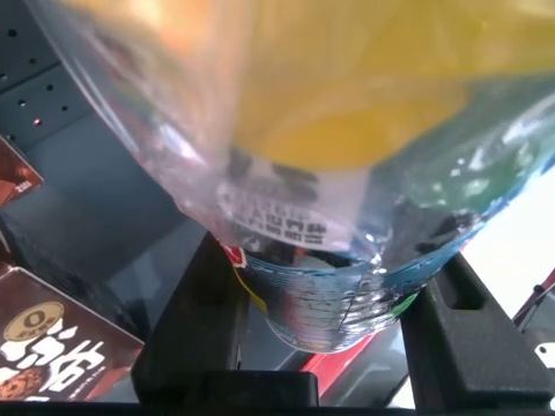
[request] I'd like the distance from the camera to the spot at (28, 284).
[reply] 0.120 m.
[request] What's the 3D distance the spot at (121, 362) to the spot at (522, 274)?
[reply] 0.415 m.
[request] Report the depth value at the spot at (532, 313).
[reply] 0.382 m.
